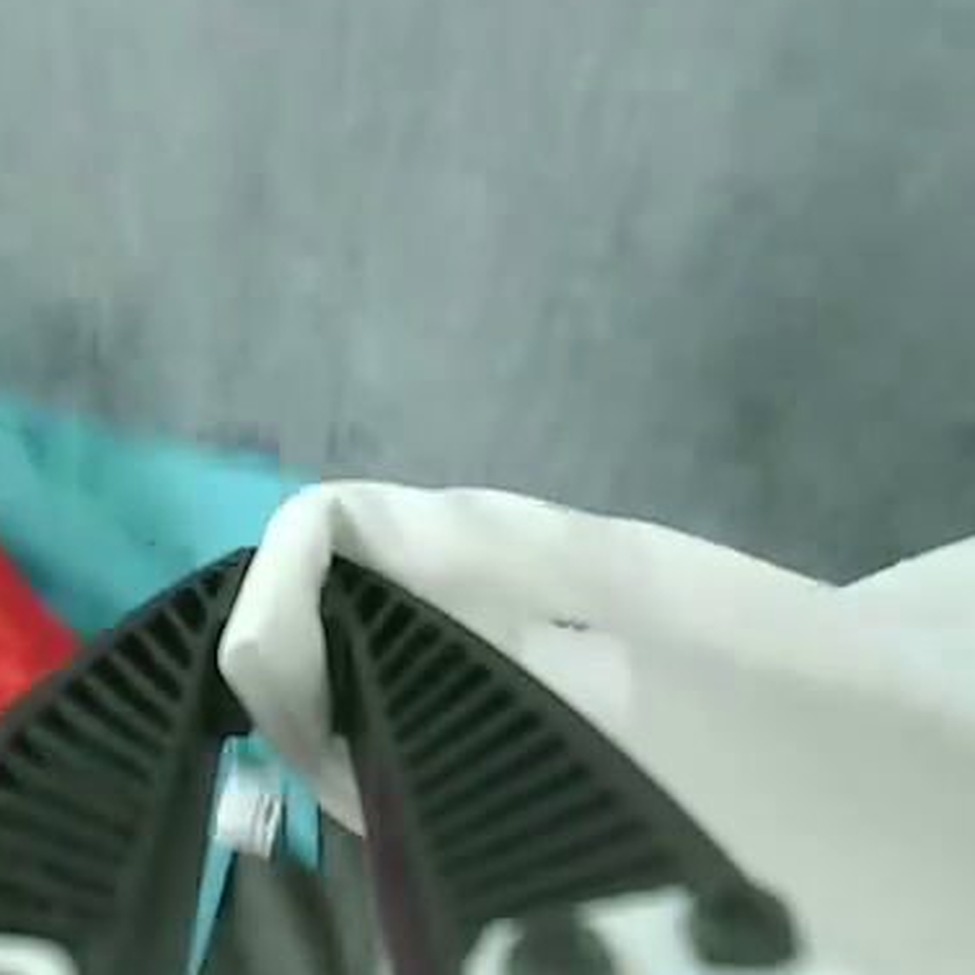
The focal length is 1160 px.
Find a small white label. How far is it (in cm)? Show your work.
Location: (249, 800)
Opposite edges: (238, 849), (263, 773)
Size in pixels = √((263 − 238)² + (849 − 773)²) = 80 px
Actual size ≈ 1.8 cm
Distance from the camera = focal length × actual size / size in pixels = 1160 × 1.8 / 80 = 26.1 cm
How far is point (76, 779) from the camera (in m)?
0.093
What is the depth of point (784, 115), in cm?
30.1
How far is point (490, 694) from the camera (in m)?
0.104
